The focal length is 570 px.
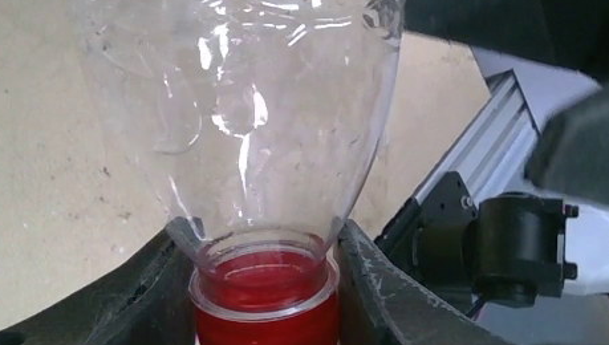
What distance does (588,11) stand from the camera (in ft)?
0.583

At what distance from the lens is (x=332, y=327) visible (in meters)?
0.116

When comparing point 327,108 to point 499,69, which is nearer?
point 327,108

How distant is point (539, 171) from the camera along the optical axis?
8.4 cm

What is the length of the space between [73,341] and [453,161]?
58.3cm

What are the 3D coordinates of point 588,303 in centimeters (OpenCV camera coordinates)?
(38.3, 17.5, 78.4)

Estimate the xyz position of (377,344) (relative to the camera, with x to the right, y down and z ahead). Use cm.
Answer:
(0.9, 2.2, 7.5)

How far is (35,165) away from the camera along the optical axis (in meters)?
0.340

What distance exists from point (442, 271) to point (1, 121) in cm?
37.6

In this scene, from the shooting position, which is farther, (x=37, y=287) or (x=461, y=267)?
(x=461, y=267)

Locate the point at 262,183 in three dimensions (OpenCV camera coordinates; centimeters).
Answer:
(-0.7, 0.2, 9.4)

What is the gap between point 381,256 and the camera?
0.379 ft

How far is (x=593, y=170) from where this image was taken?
83mm

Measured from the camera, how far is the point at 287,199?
0.320 feet

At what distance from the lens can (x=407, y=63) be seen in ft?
1.955

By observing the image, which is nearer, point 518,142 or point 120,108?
point 120,108

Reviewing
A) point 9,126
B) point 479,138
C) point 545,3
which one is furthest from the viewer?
point 479,138

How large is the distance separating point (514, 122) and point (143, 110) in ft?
2.296

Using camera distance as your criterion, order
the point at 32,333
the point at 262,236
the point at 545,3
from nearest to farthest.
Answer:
the point at 32,333 → the point at 262,236 → the point at 545,3

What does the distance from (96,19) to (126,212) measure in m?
0.308

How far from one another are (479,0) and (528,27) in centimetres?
2.0

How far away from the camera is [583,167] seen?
83 millimetres
